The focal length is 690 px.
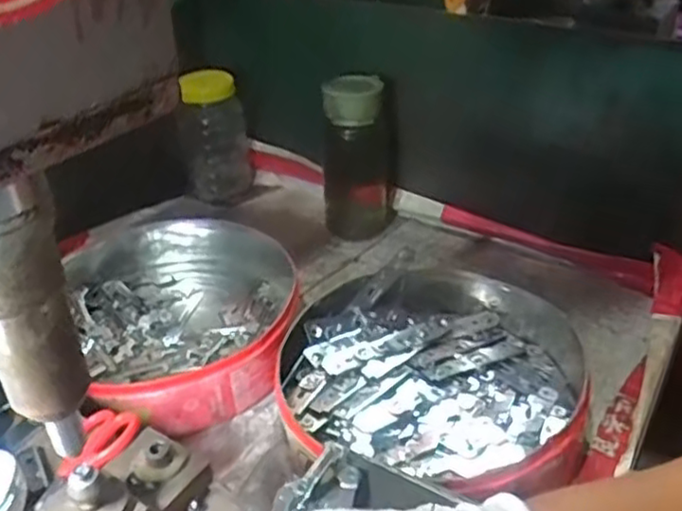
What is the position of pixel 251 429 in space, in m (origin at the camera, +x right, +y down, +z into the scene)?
(-0.074, 0.144, 0.571)

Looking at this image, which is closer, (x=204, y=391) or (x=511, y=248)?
(x=204, y=391)

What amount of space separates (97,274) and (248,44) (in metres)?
0.531

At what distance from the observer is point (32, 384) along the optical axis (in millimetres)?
281

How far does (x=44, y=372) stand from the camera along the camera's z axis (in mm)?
281

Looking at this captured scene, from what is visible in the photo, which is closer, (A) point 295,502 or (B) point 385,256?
(A) point 295,502

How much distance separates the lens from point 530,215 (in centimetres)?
94.6

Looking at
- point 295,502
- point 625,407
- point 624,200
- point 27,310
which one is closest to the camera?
point 27,310

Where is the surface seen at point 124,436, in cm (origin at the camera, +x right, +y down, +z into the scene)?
(-12.8, 10.7, 40.5)

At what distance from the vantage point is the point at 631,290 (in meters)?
0.712

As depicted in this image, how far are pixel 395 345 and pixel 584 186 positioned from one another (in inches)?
15.67

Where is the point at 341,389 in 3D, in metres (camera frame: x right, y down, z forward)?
(0.000, 0.109, 0.560)

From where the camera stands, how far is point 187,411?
1.827 feet

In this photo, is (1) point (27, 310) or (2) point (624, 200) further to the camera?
(2) point (624, 200)

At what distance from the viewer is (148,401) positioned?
0.538 metres

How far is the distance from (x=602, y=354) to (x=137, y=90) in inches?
20.99

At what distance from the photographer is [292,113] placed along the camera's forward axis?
1115mm

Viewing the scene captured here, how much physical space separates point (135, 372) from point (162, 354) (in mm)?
32

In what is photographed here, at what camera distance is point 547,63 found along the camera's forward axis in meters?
0.628

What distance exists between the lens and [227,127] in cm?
84.3

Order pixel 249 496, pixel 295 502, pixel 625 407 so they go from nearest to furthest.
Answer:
pixel 295 502, pixel 249 496, pixel 625 407

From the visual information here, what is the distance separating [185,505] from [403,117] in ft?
2.020

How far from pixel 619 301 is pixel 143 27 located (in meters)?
0.605
